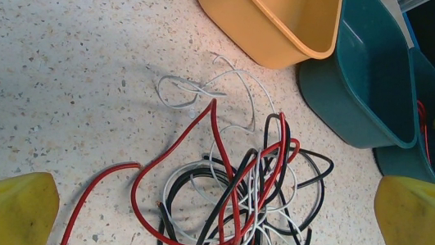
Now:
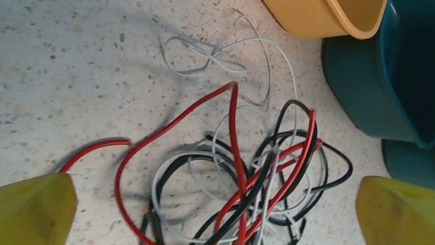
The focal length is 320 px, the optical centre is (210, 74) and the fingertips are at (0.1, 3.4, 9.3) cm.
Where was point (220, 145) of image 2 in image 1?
[216, 162]
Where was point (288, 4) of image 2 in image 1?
[255, 41]
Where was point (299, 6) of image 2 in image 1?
[263, 42]
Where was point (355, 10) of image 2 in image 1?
[313, 38]
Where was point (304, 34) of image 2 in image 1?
[275, 65]
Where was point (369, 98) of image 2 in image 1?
[344, 110]
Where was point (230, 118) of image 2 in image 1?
[214, 128]
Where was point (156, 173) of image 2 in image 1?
[164, 189]
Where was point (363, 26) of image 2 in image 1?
[320, 49]
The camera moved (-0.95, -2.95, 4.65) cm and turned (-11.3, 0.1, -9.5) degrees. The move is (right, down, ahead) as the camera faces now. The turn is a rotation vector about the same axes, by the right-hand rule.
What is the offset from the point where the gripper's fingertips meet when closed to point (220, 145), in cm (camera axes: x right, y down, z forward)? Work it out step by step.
In image 1: (216, 162)
Lens distortion: small
With the camera's turn undone = (216, 162) rotated by (11.3, -0.1, 9.5) degrees = (206, 97)
Disparity in y = 97 − 145 = -48 px
Pixels from centre = 97 − 74 = 23 px
Depth = (focal length × move down − pixels from centre × move ahead) ÷ disparity = (320 × (-2.95) − 23 × 4.65) ÷ (-48) = (-944 − 106.95) ÷ (-48) = -1050.95 ÷ (-48) = 21.9 cm
Right of the camera = (x − centre x) × depth ÷ focal length = (220 − 210) × 21.9 ÷ 320 = 0.7 cm
Down from the camera = (y − centre y) × depth ÷ focal length = (145 − 74) × 21.9 ÷ 320 = 4.9 cm
Offset = (right, down, depth) − fingertips = (0.7, 4.9, 21.9) − (0.1, 3.4, 9.3) = (0.6, 1.5, 12.6) cm
If I closed now, would that point be between the fingertips? no
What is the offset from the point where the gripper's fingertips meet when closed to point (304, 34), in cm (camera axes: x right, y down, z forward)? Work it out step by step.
In image 1: (275, 65)
Lens distortion: small
With the camera's turn undone = (275, 65) rotated by (11.3, -0.1, 9.5) degrees = (282, 12)
Disparity in x = 282 − 304 = -22 px
Pixels from centre = 282 − 210 = 72 px
Depth = (focal length × move right − pixels from centre × move ahead) ÷ disparity = (320 × (-0.95) − 72 × 4.65) ÷ (-22) = (-304 − 334.8) ÷ (-22) = -638.8 ÷ (-22) = 29.0 cm
Right of the camera = (x − centre x) × depth ÷ focal length = (304 − 210) × 29.0 ÷ 320 = 8.5 cm
Down from the camera = (y − centre y) × depth ÷ focal length = (34 − 74) × 29.0 ÷ 320 = -3.6 cm
Offset = (right, down, depth) − fingertips = (8.5, -3.6, 29.0) − (0.1, 3.4, 9.3) = (8.4, -7.0, 19.7) cm
If I closed now, would that point be between the fingertips? no
